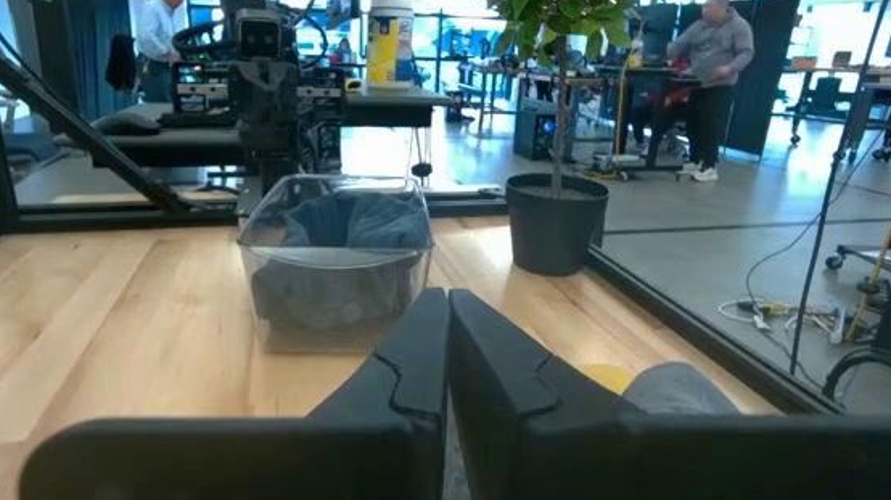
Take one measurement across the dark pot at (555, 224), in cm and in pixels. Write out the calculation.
Actual size ~ 10.3 cm
Opposite edges: (510, 225), (602, 225)
Size in pixels = 602 - 510 = 92 px
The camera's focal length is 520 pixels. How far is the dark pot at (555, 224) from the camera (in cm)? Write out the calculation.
Distance from the camera = focal length * actual size / size in pixels = 520 * 10.3 / 92 = 58.2 cm
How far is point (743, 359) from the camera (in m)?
0.42
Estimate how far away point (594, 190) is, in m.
0.62
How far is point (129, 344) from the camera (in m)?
0.45
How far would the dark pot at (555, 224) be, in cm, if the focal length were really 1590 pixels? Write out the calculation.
Distance from the camera = focal length * actual size / size in pixels = 1590 * 10.3 / 92 = 178.0 cm
